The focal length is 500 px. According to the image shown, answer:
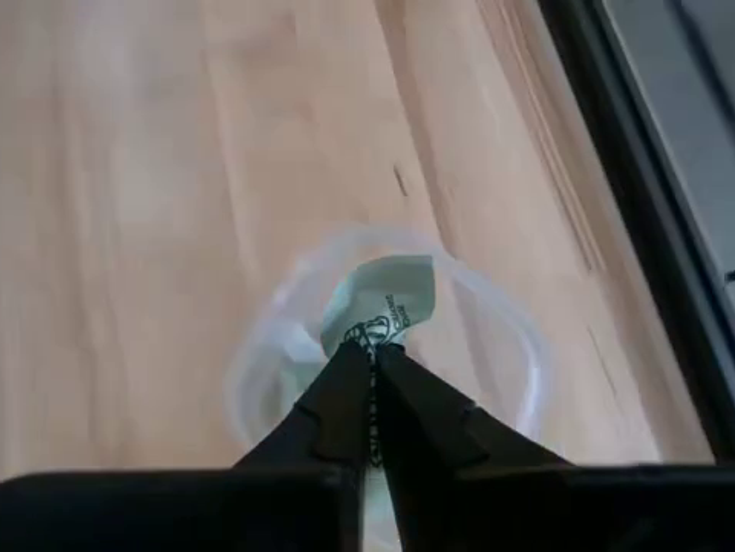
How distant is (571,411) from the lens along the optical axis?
0.215 m

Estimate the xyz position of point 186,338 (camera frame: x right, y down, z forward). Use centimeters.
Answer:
(-6.9, 2.4, 18.4)

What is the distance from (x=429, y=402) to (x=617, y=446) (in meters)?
0.176

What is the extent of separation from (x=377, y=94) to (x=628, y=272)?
0.145 m

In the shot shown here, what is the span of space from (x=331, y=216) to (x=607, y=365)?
13.7cm

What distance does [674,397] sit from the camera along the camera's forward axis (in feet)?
0.753

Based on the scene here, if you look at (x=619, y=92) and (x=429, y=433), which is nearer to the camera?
(x=429, y=433)

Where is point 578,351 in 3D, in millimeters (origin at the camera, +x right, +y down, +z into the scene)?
(91, 33, 224)

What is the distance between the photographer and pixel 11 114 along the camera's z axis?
0.627 feet

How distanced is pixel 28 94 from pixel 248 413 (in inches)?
6.36

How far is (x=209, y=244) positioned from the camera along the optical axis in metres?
0.197

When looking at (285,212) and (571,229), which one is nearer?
(285,212)

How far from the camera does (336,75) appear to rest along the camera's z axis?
0.237 m

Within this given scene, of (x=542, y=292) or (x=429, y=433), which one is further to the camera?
(x=542, y=292)

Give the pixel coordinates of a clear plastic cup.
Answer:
(504, 328)

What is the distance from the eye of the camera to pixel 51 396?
166 mm

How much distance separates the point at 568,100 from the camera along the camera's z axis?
10.57 inches

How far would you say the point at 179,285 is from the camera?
0.189 metres
